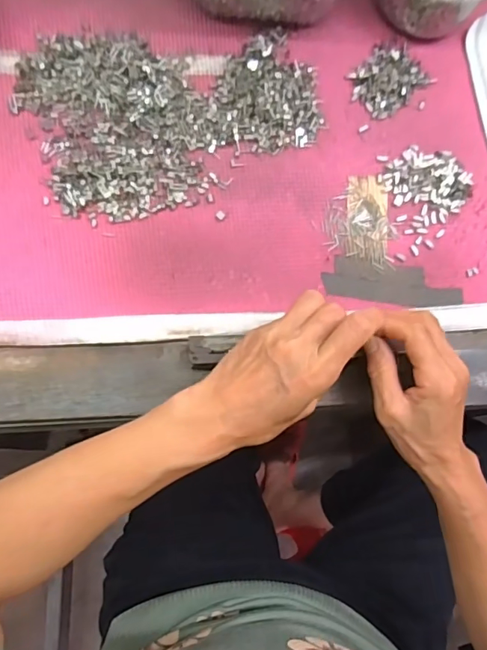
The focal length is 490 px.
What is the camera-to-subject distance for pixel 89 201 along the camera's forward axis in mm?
420

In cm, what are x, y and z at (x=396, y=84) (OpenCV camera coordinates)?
(13.6, -20.3, 46.4)

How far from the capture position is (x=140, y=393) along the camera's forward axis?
0.399 metres

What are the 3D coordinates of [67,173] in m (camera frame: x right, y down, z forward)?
(-0.135, -0.112, 0.422)

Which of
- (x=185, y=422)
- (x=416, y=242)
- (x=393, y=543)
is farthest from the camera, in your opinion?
(x=393, y=543)

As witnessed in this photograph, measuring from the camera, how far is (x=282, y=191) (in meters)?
0.439

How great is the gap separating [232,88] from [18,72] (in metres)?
0.170

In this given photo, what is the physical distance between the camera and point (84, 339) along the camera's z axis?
1.299 feet

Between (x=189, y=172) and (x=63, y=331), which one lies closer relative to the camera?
(x=63, y=331)

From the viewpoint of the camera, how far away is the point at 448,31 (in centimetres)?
48.1

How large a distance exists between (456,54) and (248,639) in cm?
53.4

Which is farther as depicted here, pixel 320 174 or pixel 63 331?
pixel 320 174

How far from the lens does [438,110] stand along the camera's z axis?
469mm

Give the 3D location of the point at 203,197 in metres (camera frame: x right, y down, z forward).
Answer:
(-0.031, -0.100, 0.431)

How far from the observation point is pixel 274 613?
0.382 metres

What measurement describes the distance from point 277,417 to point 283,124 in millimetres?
264

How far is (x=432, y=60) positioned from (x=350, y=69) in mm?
78

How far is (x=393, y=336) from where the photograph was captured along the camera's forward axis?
0.352 meters

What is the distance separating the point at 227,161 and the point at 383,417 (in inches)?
9.79

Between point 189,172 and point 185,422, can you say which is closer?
point 185,422

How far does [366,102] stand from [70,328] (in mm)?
318

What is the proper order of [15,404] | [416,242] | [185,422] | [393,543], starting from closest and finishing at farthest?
[185,422] < [15,404] < [416,242] < [393,543]

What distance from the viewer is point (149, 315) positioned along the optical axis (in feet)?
1.323
